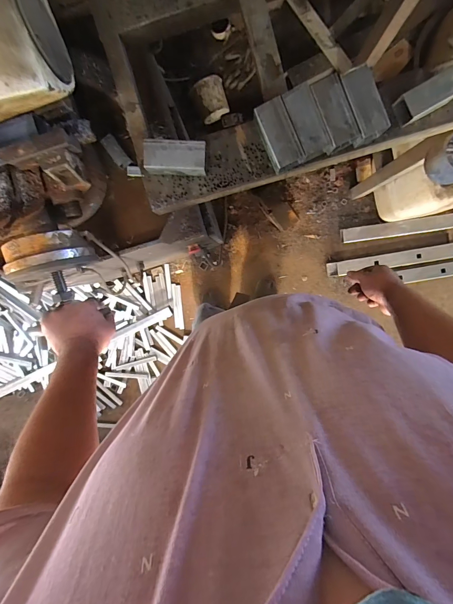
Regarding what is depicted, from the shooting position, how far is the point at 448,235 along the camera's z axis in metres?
1.31

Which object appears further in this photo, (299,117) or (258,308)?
(299,117)

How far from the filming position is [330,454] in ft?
0.67

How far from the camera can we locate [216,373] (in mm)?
320

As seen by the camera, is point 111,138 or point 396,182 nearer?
point 111,138

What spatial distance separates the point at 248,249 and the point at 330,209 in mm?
374

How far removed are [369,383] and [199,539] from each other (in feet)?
0.52

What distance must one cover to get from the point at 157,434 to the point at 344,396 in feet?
0.49

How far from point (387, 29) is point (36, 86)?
0.90 m

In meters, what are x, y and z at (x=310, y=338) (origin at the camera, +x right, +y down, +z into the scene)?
(0.086, 0.037, 0.324)

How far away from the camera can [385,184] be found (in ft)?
3.76

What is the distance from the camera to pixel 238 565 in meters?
0.17

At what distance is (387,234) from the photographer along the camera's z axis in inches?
50.57

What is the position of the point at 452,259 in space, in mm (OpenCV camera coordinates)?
(926, -174, 1307)

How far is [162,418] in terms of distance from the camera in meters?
0.27

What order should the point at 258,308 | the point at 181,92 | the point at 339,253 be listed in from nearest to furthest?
the point at 258,308 < the point at 181,92 < the point at 339,253

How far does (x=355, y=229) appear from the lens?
50.69 inches

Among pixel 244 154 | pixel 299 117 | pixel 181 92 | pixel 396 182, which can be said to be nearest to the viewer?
pixel 299 117

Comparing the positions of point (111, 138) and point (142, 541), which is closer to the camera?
point (142, 541)

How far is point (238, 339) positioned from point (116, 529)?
0.698 ft

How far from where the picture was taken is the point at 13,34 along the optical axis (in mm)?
314

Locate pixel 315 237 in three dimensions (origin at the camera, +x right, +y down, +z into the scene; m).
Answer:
(0.376, -0.273, 1.353)
